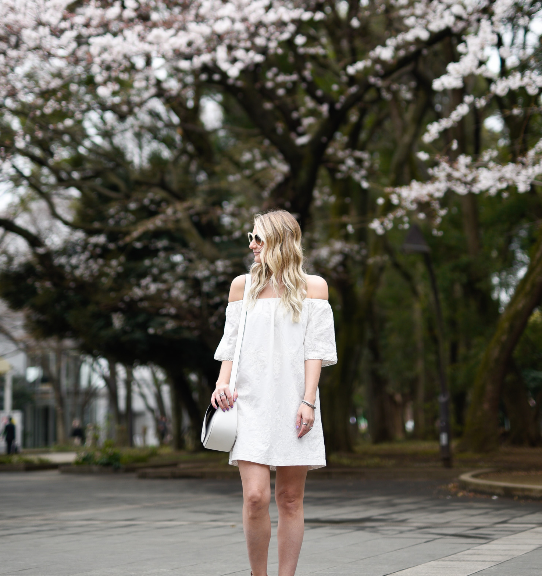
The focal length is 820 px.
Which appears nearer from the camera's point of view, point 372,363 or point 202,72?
point 202,72

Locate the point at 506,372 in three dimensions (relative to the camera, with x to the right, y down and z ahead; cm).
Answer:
(507, 181, 1771)

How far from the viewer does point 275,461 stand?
157 inches

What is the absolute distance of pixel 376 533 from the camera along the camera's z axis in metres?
7.46

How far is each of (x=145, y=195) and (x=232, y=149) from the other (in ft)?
8.93

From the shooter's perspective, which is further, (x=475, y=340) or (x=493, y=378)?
(x=475, y=340)

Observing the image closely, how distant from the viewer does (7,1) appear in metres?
12.7

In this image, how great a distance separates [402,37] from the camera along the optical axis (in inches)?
581

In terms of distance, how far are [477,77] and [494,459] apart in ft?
32.5

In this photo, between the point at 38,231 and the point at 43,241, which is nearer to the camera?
the point at 43,241

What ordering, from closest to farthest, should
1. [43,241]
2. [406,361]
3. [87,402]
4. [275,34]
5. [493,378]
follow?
[275,34] < [493,378] < [43,241] < [406,361] < [87,402]

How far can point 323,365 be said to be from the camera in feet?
13.7

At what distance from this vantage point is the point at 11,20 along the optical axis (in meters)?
12.8

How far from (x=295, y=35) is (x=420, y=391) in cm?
1979

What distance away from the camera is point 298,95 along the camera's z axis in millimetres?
19682

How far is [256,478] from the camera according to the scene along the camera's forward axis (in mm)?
4004

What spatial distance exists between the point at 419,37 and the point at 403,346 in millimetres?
16955

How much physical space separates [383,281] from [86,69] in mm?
20145

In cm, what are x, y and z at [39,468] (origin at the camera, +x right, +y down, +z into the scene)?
(-632, 493, 2274)

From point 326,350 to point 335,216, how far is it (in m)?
15.8

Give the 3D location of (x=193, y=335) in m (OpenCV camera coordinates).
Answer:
(-2.00, 1.23, 21.34)

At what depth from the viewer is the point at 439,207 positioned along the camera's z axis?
23185 millimetres

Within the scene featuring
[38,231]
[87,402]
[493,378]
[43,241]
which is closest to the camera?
[493,378]
